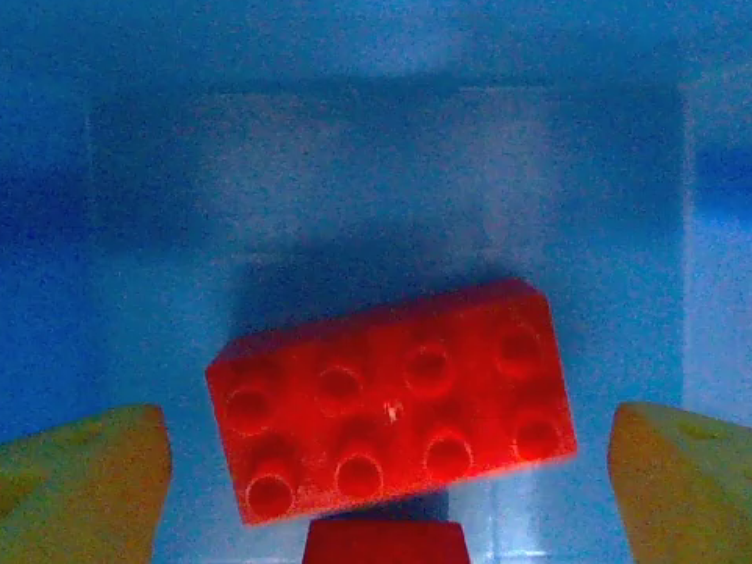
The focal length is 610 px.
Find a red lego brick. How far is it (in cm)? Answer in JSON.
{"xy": [385, 403], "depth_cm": 10.9}
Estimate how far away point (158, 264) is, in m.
0.126
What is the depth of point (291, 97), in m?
0.123
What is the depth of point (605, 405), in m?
0.130
